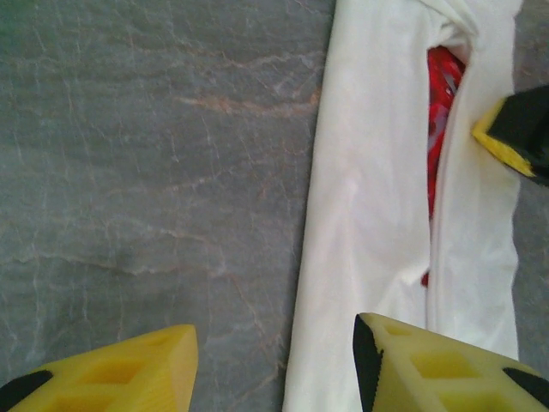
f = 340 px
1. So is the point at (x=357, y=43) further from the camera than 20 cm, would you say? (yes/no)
yes
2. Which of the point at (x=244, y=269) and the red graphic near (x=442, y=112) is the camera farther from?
the red graphic near (x=442, y=112)
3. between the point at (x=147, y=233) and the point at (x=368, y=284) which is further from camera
the point at (x=368, y=284)
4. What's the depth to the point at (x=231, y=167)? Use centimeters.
about 20.6 cm
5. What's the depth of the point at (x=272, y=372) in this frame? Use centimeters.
about 19.5 cm
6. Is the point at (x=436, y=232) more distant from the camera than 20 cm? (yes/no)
yes
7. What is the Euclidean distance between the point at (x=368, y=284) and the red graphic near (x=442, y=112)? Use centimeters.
about 17.5 cm
